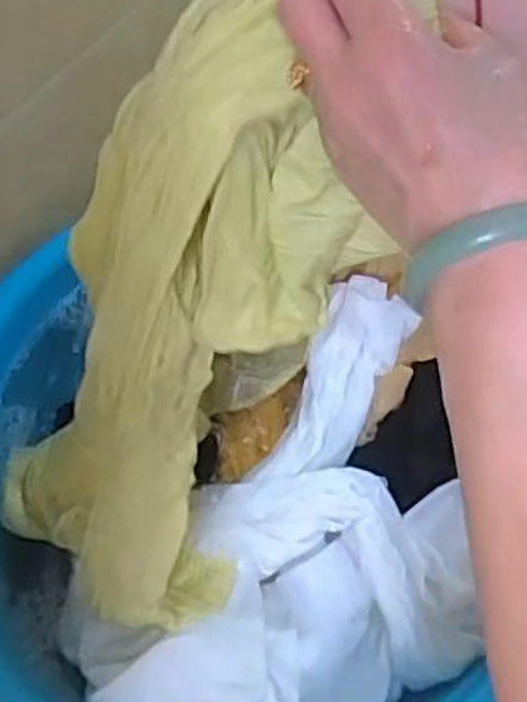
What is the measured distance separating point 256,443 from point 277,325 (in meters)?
0.250

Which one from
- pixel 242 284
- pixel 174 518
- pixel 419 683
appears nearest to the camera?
pixel 242 284

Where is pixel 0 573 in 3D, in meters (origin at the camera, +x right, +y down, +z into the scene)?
(-0.188, 0.153, 0.605)

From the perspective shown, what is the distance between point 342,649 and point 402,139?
1.384 feet

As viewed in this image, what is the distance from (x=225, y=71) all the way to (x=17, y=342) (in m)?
0.421

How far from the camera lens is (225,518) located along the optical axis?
612 millimetres

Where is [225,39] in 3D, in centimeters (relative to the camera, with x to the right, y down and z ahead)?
(-1.8, -14.2, 33.9)

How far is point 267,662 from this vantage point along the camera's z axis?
56.0 cm

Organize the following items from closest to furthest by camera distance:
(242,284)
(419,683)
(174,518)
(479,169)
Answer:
(479,169)
(242,284)
(174,518)
(419,683)

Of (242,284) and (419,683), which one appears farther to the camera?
(419,683)

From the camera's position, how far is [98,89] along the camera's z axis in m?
0.713

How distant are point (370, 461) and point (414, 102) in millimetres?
433

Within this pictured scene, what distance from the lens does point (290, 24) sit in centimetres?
27.6

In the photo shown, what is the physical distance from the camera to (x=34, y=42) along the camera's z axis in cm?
58.6

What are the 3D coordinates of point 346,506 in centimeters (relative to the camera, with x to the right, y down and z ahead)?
(6.2, 11.2, 61.6)

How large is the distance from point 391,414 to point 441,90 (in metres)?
0.437

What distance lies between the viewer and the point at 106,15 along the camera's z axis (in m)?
0.666

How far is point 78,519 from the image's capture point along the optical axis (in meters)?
0.596

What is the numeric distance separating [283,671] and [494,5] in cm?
43.6

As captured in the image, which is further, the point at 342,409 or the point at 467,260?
the point at 342,409

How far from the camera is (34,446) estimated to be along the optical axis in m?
0.648

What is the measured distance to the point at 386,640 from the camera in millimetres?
587

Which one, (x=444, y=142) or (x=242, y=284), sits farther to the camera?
(x=242, y=284)
